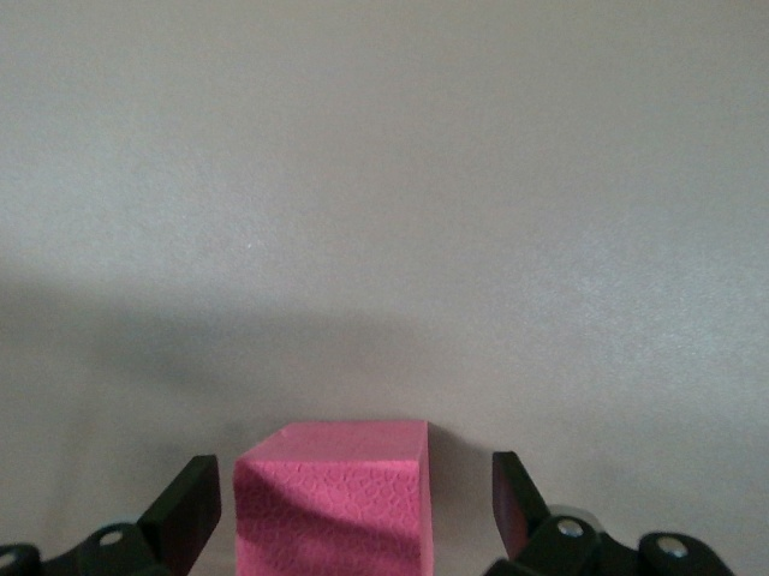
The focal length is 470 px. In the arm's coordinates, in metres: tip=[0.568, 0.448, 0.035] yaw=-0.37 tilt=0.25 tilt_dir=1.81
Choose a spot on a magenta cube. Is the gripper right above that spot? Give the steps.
Magenta cube: at (334, 499)
Where the gripper would land: (356, 458)
Gap right in the picture ≈ -0.002 m
Gap up in the picture ≈ -0.006 m
Picture right, in the arm's axes = (cos(yaw), sin(yaw)) = (cos(-0.37), sin(-0.37)) = (0.932, -0.362)
Picture up, in the arm's axes = (-sin(yaw), cos(yaw)) = (0.362, 0.932)
Move = gap right × picture right + gap up × picture up = -0.002 × (0.932, -0.362) + (-0.006) × (0.362, 0.932) = (-0.004, -0.005) m
Goal = tip + move = (0.568, 0.448) + (-0.004, -0.005) = (0.564, 0.443) m
Length of the move = √((-0.004)² + (-0.005)²) = 0.006 m
Lined up (within 0.02 m)? 0.006 < 0.02, so yes
